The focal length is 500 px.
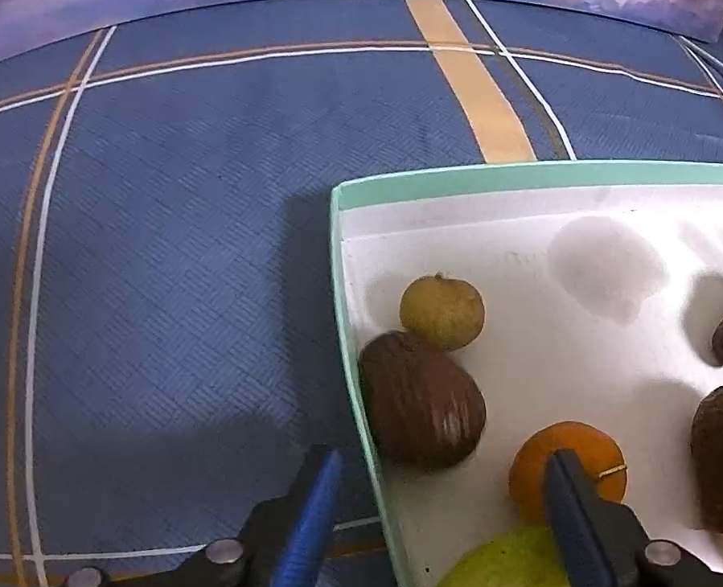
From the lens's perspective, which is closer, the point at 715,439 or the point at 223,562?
the point at 223,562

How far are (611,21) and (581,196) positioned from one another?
23.4 cm

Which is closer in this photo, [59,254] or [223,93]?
[59,254]

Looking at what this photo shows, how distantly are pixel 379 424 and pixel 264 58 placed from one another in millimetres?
200

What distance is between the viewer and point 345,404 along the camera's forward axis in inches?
6.14

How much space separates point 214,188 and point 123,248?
44 mm

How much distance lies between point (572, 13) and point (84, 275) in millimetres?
355

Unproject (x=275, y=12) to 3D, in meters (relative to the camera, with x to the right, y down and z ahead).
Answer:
(-0.058, -0.170, 0.263)

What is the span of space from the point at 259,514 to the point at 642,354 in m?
0.154

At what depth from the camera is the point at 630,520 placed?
75 mm

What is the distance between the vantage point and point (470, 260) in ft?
0.597

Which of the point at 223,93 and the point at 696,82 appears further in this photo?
the point at 696,82

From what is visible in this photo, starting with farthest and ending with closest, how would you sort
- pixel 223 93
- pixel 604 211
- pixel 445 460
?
1. pixel 223 93
2. pixel 604 211
3. pixel 445 460

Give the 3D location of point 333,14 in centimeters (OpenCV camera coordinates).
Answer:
(-2.2, -16.7, 26.3)

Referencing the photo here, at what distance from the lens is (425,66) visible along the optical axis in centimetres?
23.9

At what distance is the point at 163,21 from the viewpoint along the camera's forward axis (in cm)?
25.7

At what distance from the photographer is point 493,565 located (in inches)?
3.80

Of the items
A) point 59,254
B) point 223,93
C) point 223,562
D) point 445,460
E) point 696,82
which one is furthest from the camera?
point 696,82

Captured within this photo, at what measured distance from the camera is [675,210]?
20.6cm

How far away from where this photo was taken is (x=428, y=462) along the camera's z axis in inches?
5.11

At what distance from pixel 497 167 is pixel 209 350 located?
0.119 metres

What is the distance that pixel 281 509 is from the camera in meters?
0.091

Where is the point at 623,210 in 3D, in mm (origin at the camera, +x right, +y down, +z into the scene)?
(118, -40, 201)
